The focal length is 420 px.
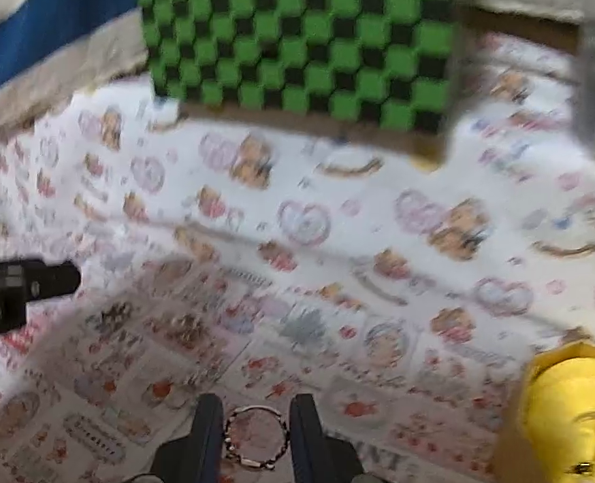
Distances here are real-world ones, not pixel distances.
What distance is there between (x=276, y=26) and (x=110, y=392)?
22.0 centimetres

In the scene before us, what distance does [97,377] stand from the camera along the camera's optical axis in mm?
222

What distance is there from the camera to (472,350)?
251 mm

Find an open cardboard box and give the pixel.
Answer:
(518, 473)

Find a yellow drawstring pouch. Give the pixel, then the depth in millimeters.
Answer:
(593, 425), 183 millimeters

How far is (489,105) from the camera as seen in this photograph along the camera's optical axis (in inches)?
9.18

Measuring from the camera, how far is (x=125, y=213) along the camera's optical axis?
341 millimetres

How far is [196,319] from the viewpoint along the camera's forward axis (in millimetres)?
272

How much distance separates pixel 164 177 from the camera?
299 millimetres

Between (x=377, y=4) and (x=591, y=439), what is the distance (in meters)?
0.25

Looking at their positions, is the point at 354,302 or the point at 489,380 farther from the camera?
the point at 354,302

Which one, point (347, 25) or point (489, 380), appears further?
point (489, 380)

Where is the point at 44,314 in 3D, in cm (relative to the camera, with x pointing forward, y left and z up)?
(27.1, 19.1, -5.1)

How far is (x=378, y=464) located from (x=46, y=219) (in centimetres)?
41.1

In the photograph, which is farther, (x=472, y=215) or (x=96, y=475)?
(x=472, y=215)

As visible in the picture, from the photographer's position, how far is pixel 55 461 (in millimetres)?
171

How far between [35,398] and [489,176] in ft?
0.95

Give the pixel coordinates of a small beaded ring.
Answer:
(259, 466)

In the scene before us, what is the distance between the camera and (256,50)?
197 millimetres

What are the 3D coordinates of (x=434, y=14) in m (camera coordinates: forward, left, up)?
(0.151, -0.059, 0.097)
